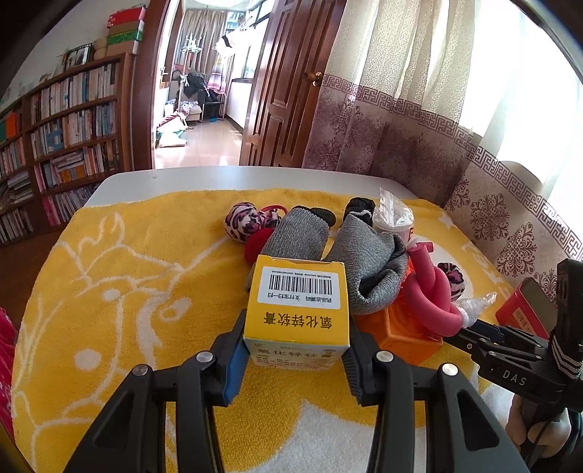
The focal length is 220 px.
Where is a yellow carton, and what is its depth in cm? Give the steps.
Pixel: (296, 322)
Endpoints: (247, 309), (348, 318)
Size in pixels = sqrt((348 - 247)^2 + (318 - 309)^2) = 101 px
Real size ≈ 4.3 cm
Depth = focal length * real size / size in pixels = 220 * 4.3 / 101 = 9.4 cm
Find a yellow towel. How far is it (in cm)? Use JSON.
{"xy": [136, 283], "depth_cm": 17.4}
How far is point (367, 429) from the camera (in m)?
0.12
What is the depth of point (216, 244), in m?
0.24
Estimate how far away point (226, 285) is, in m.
0.20
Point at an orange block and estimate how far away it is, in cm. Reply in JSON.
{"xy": [397, 332], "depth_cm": 13.3}
